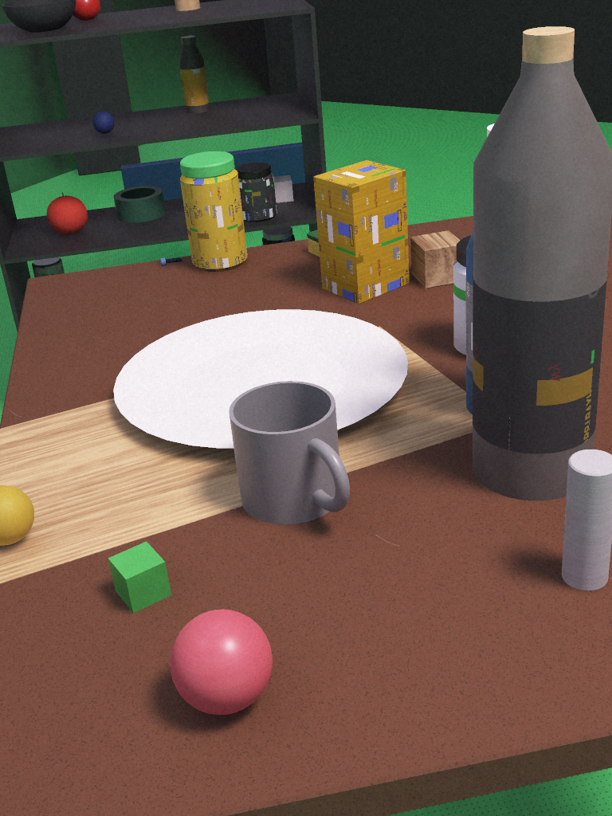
Prompt: Which one is less deep in the scene, the jar at column 213, row 211 or the bottle at column 539, row 276?
Response: The bottle.

Prompt: Which one is less deep in the scene, the surface at column 483, row 657 or the mug at column 291, row 458?
Response: The surface at column 483, row 657.

Prompt: Which one is less deep in the scene, the surface at column 260, row 398 or the cube at column 139, row 576?
Response: The cube at column 139, row 576.

Prompt: Which one is less deep in the scene, the surface at column 307, row 457 or the surface at column 326, row 291?
Response: The surface at column 307, row 457.

